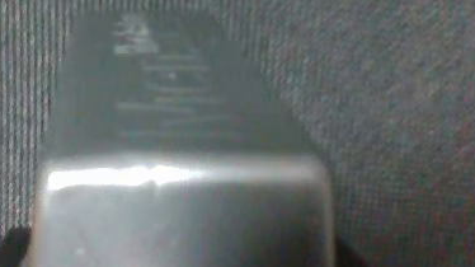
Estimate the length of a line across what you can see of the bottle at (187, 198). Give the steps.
Real size ≈ 3.6 cm
Opposite edges: (36, 198), (332, 198)
Size in pixels = 332 − 36 = 296 px
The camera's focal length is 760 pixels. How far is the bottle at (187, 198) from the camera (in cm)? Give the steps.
Depth = focal length × real size / size in pixels = 760 × 3.6 / 296 = 9.2 cm
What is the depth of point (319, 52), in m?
0.204
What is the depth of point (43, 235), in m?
0.092
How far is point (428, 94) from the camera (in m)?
0.206
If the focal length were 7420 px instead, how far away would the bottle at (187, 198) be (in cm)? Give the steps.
Depth = focal length × real size / size in pixels = 7420 × 3.6 / 296 = 90.2 cm
